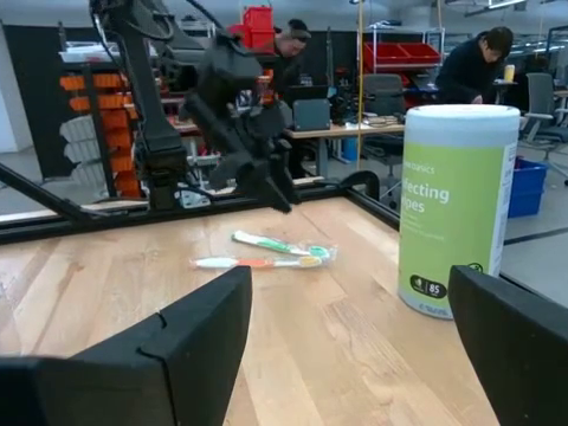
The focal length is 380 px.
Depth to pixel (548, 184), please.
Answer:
3.552 meters.
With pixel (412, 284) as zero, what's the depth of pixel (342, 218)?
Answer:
0.301 meters.
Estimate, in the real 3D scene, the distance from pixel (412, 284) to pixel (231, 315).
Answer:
0.361 meters.
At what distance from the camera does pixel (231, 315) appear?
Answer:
0.087 meters.
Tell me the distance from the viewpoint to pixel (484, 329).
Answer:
0.084 meters.
